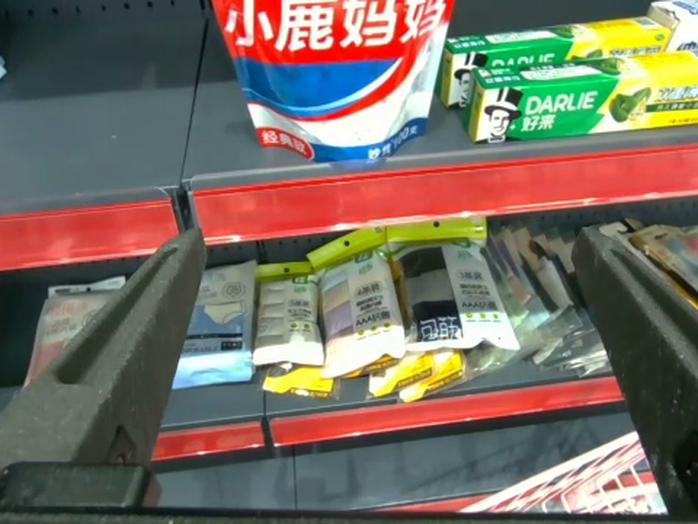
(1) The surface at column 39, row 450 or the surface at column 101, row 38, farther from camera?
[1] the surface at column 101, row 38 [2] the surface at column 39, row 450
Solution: 1
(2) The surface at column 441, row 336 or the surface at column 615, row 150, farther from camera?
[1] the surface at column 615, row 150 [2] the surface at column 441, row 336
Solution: 2
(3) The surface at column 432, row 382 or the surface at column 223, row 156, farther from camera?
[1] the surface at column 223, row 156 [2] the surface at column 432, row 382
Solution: 2
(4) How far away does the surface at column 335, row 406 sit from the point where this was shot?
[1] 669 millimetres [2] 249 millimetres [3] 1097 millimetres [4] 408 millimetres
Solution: 1
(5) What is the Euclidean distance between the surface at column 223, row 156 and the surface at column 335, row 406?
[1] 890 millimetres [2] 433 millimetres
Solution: 2
